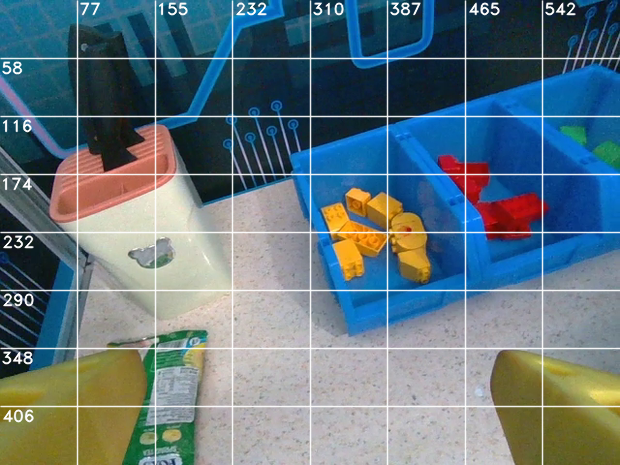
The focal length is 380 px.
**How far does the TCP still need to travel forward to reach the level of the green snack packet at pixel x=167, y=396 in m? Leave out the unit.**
0.207

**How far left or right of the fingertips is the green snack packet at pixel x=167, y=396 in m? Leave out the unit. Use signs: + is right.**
-0.158

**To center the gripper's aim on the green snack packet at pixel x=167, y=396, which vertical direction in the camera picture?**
down

